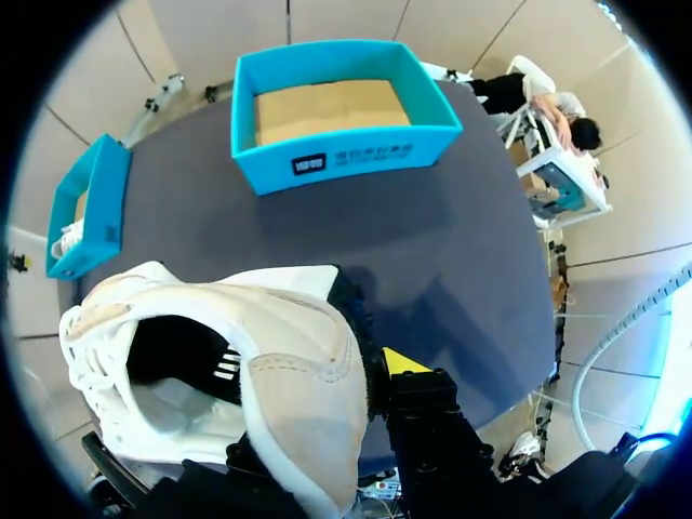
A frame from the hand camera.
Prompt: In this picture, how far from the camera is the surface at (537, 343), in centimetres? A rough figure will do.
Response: approx. 46 centimetres

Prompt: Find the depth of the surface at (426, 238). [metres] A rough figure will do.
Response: approx. 0.43 metres

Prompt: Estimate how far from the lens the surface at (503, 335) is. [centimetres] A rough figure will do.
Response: approx. 44 centimetres

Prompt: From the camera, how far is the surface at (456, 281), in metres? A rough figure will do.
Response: approx. 0.43 metres

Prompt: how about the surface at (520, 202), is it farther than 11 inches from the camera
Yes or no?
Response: yes

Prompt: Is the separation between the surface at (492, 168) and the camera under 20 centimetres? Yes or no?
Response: no

